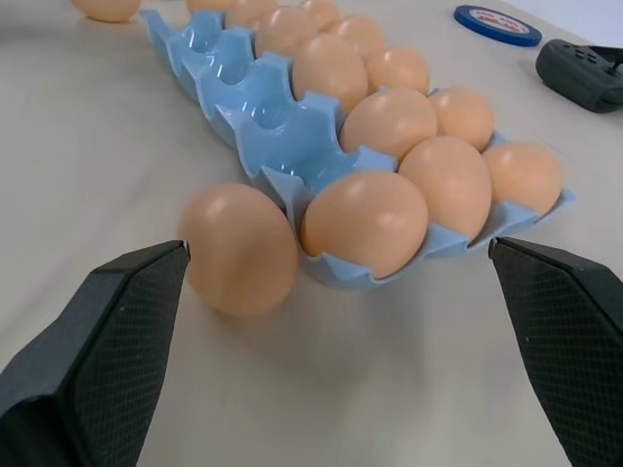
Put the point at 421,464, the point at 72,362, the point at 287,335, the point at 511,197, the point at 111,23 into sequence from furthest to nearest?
1. the point at 111,23
2. the point at 511,197
3. the point at 287,335
4. the point at 421,464
5. the point at 72,362

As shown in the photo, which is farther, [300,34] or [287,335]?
[300,34]

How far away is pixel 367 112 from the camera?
204mm

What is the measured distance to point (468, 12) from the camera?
1.829ft

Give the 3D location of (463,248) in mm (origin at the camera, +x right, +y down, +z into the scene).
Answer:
(59, 6, 171)

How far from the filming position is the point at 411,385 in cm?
14.6

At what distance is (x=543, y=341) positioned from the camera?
8.0 cm

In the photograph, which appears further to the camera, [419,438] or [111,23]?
[111,23]

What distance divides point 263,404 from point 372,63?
0.197m

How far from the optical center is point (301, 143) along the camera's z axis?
21.3 centimetres

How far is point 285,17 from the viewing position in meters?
0.257

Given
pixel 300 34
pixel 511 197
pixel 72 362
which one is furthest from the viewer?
pixel 300 34

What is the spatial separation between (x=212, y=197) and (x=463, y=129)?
13.7 cm

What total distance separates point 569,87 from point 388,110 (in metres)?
0.296

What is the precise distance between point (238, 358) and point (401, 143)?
0.384 ft

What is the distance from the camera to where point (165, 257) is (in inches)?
3.47

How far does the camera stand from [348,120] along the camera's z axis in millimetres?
210

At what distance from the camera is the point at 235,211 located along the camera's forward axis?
0.142 m

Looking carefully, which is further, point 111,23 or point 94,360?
point 111,23

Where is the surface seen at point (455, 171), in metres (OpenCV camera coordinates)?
(0.059, -0.026, 0.179)

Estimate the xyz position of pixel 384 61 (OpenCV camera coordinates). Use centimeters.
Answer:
(4.2, -9.9, 24.9)

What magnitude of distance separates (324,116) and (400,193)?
7.3cm

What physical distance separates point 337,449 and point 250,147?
12.7 centimetres
